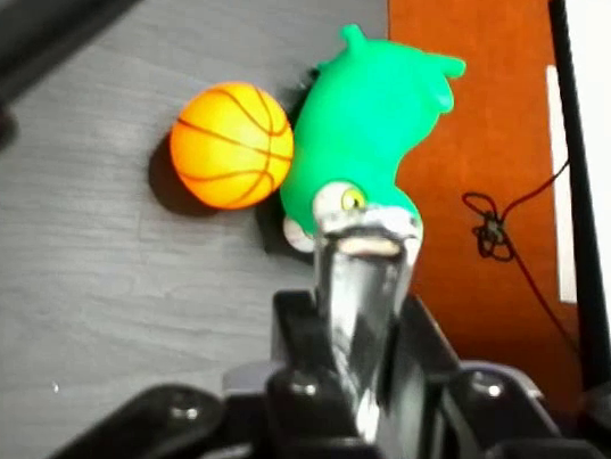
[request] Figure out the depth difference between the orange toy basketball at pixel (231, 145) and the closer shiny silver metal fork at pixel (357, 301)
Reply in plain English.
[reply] Roughly 0.252 meters farther from the camera.
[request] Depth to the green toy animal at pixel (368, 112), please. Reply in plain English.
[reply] Roughly 0.450 meters.
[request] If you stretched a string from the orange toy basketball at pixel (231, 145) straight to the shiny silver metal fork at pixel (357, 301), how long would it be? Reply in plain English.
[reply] approx 0.262 meters
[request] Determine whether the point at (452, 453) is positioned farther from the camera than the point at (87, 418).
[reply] No
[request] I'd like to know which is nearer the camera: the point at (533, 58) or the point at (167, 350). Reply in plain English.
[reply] The point at (167, 350) is nearer.
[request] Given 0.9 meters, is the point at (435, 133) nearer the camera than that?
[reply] No
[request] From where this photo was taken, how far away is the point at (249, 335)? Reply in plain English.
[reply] Close to 0.452 meters.
